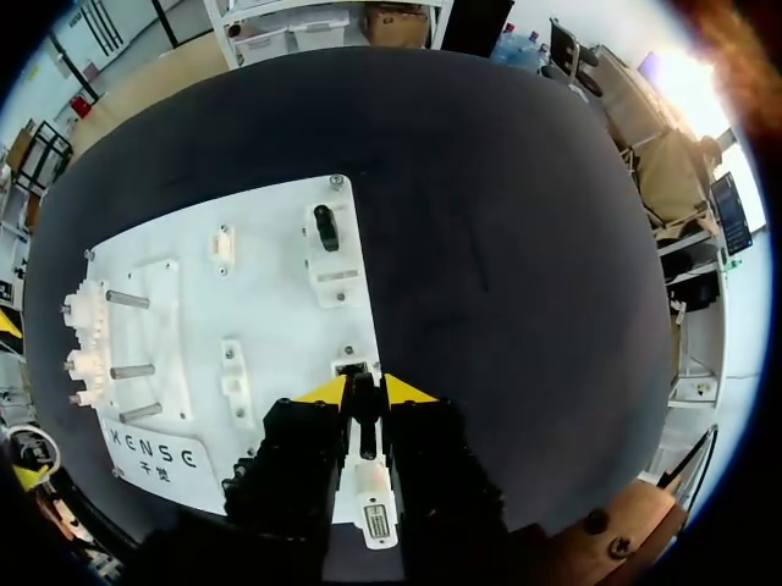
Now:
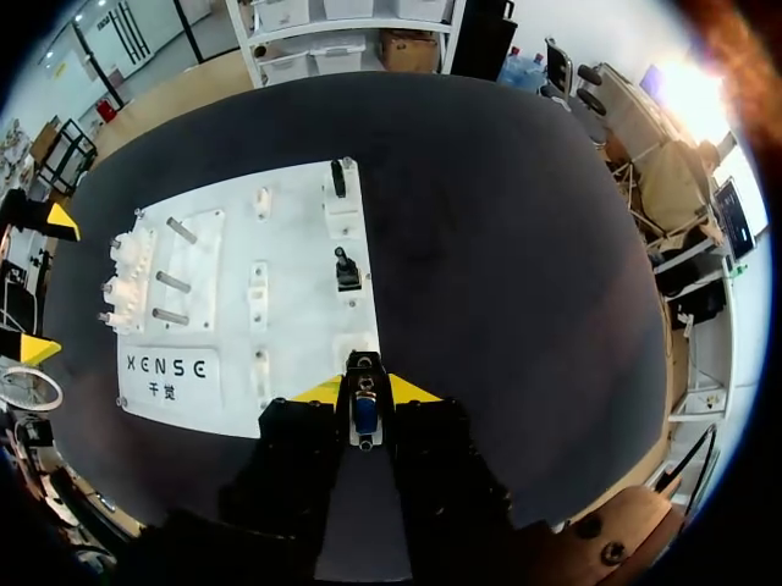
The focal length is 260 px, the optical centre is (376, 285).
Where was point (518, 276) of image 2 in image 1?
[551, 333]
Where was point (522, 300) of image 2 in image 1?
[553, 362]
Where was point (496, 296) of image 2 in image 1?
[527, 362]
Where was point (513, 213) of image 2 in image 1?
[549, 247]
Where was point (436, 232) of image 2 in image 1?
[462, 286]
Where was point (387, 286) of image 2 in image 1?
[401, 368]
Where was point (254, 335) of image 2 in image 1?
[240, 429]
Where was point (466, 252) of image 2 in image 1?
[497, 310]
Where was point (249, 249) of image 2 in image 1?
[214, 319]
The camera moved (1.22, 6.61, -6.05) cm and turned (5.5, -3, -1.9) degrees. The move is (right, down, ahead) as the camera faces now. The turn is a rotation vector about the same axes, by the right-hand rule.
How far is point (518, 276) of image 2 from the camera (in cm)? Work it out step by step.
In image 1: (551, 333)
Lens distortion: too large to triangulate
Depth ≈ 21.5 cm
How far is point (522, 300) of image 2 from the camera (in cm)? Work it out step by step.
In image 1: (553, 362)
Lens distortion: too large to triangulate
Depth ≈ 20.8 cm
